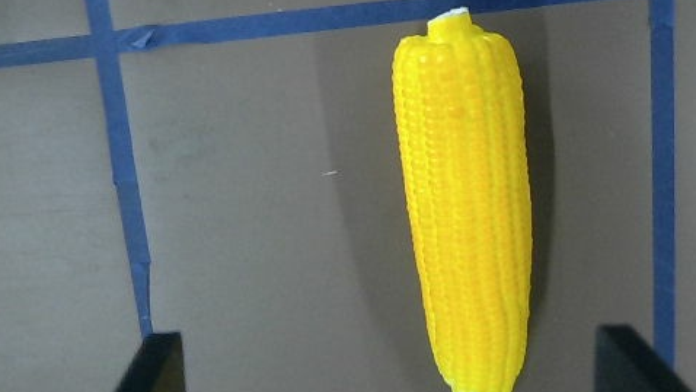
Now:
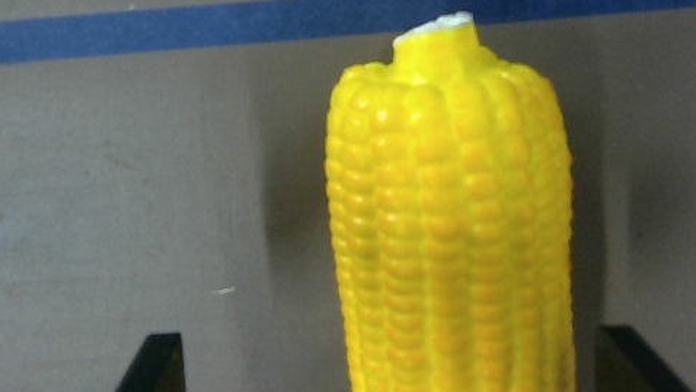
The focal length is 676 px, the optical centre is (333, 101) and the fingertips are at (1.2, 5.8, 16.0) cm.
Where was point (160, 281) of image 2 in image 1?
[292, 169]
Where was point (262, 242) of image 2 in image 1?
[352, 144]
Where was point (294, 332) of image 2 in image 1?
[371, 197]
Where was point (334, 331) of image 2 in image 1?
[394, 194]
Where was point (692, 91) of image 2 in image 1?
[599, 48]
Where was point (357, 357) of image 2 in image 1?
[411, 190]
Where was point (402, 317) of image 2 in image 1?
[435, 160]
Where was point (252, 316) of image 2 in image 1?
[346, 188]
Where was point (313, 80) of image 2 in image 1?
[380, 47]
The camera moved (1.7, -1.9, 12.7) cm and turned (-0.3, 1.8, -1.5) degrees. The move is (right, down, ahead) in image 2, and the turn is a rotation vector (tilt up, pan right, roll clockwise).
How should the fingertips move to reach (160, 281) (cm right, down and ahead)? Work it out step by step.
In image 1: (292, 169)
Lens distortion: small
Without the rotation = (292, 169) rotated by (0.3, -1.8, 1.5) degrees = (269, 164)
Shift in y = 164 - 281 = -117 px
Pixels from centre = 164 - 101 = 63 px
Depth = (focal length * move down - pixels from centre * move ahead) / shift = (676 * (-1.9) - 63 * 12.7) / (-117) = (-1284.4 - 800.1) / (-117) = -2084.5 / (-117) = 17.8 cm
Right of the camera = (x - centre x) * depth / focal length = (160 - 333) * 17.8 / 676 = -4.6 cm
Down from the camera = (y - centre y) * depth / focal length = (281 - 101) * 17.8 / 676 = 4.7 cm
From the fingertips = (right, down, depth) - fingertips = (-4.6, 4.7, 17.8) - (1.2, 5.8, 16.0) = (-5.8, -1.1, 1.8) cm
Between the fingers? no
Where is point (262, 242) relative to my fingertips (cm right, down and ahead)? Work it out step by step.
In image 1: (352, 144)
Lens distortion: small
Without the rotation = (352, 144) rotated by (0.3, -1.8, 1.5) degrees = (330, 141)
Shift in y = 141 - 242 = -101 px
Pixels from centre = 141 - 101 = 40 px
Depth = (focal length * move down - pixels from centre * move ahead) / shift = (676 * (-1.9) - 40 * 12.7) / (-101) = (-1284.4 - 508) / (-101) = -1792.4 / (-101) = 17.7 cm
Right of the camera = (x - centre x) * depth / focal length = (262 - 333) * 17.7 / 676 = -1.9 cm
Down from the camera = (y - centre y) * depth / focal length = (242 - 101) * 17.7 / 676 = 3.7 cm
From the fingertips = (right, down, depth) - fingertips = (-1.9, 3.7, 17.7) - (1.2, 5.8, 16.0) = (-3.1, -2.1, 1.7) cm
Between the fingers? no
